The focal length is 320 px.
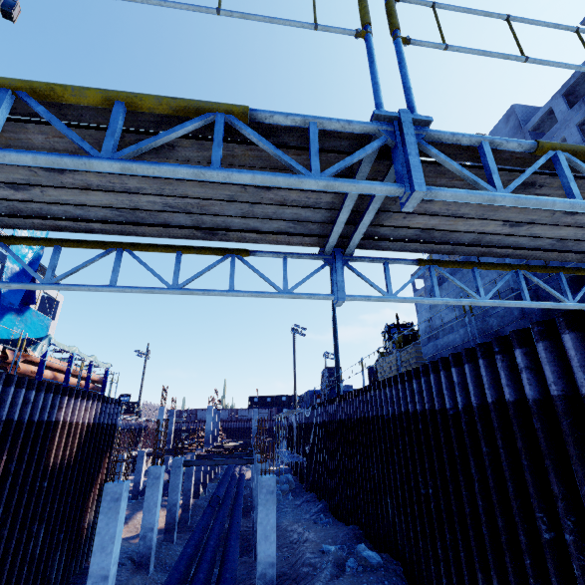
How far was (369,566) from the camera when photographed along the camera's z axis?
9672 millimetres

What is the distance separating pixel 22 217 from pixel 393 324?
1874 cm

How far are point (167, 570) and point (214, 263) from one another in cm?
1959

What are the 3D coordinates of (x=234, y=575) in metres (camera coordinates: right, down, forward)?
(-1.92, 9.46, 10.45)

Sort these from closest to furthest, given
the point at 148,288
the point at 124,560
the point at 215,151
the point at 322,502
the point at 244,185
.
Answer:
the point at 215,151, the point at 244,185, the point at 148,288, the point at 124,560, the point at 322,502

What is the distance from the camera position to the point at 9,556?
9.38 m

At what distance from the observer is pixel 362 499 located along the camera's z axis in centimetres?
1323

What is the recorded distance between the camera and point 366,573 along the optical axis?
30.9ft

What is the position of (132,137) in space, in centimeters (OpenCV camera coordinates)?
(-95, -92, 193)

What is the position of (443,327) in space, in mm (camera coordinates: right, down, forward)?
(4133, 948, 8583)

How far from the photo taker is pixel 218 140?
63.5 inches

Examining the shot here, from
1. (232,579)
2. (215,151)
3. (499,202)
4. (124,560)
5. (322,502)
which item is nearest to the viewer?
(215,151)

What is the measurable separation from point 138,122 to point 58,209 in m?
1.25

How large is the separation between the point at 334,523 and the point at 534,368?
593 inches

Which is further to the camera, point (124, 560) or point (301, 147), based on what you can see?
point (124, 560)

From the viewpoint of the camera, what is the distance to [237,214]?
264 cm

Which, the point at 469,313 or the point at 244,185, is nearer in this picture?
the point at 244,185

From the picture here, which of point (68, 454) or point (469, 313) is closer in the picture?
point (469, 313)

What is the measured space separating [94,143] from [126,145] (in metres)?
0.18

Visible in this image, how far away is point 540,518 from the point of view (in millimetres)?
5128

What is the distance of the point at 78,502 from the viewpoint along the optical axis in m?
13.2

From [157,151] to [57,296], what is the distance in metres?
38.8

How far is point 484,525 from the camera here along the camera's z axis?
249 inches
